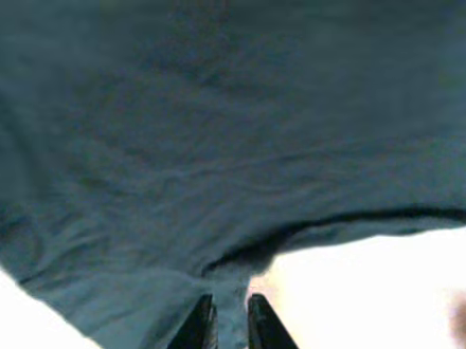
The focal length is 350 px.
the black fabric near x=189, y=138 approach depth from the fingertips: 0.194 m
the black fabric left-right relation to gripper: left
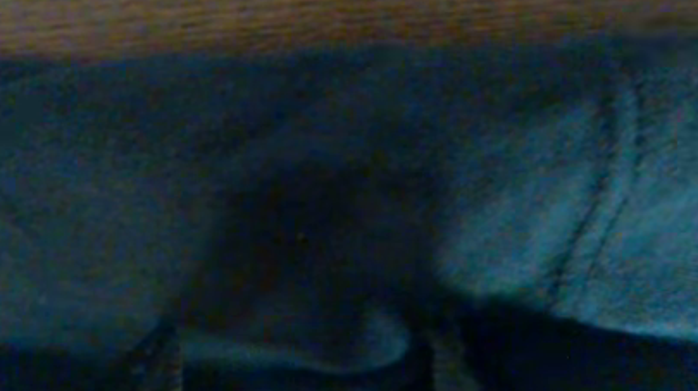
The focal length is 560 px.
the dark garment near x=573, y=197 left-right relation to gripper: right
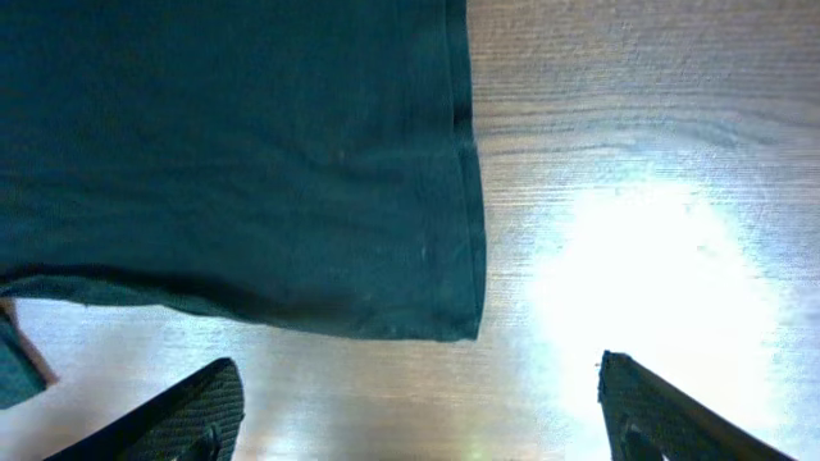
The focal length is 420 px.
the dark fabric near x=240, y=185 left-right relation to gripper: left
